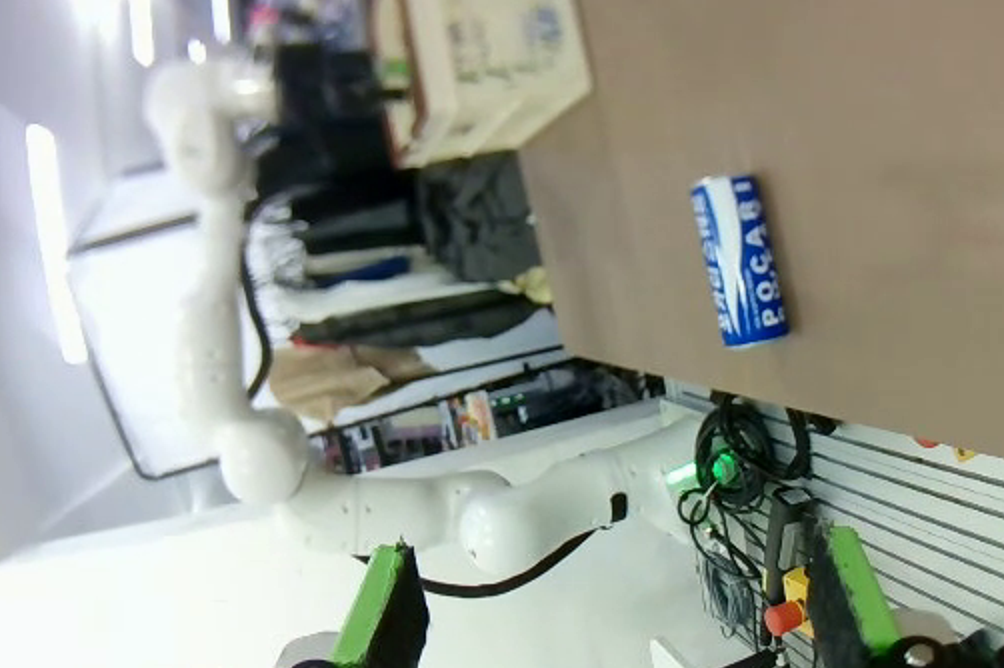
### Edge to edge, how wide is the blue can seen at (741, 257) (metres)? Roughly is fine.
0.05 metres

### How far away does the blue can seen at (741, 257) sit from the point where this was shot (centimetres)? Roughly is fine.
54 centimetres

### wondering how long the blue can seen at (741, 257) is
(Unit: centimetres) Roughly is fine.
13 centimetres

